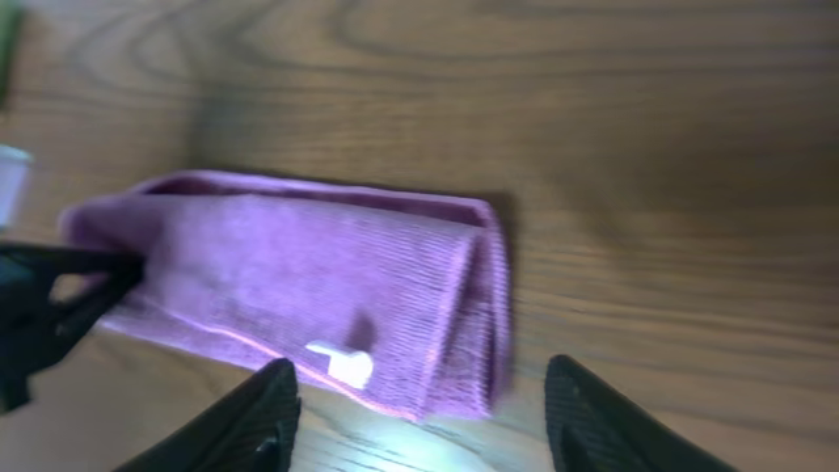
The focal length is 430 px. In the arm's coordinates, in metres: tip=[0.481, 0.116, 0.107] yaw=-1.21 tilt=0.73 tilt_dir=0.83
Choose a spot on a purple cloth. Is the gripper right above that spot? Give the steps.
Purple cloth: pixel (292, 262)
Going straight down, the gripper lands at: (506, 356)
Error right in the image ≈ -0.111 m
Error up in the image ≈ 0.047 m
Image right, in the arm's axes = (cos(yaw), sin(yaw)) = (cos(-1.21), sin(-1.21)) = (0.353, -0.936)
Image up, in the arm's axes = (-sin(yaw), cos(yaw)) = (0.936, 0.353)
Move = error right × image right + error up × image up = -0.111 × (0.353, -0.936) + 0.047 × (0.936, 0.353) = (0.005, 0.120) m
Target = tip + move = (0.481, 0.116) + (0.005, 0.120) = (0.486, 0.236) m
Length of the move = √(0.005² + 0.120²) = 0.120 m
Lined up (within 0.02 m)? 0.120 ≥ 0.02, so no
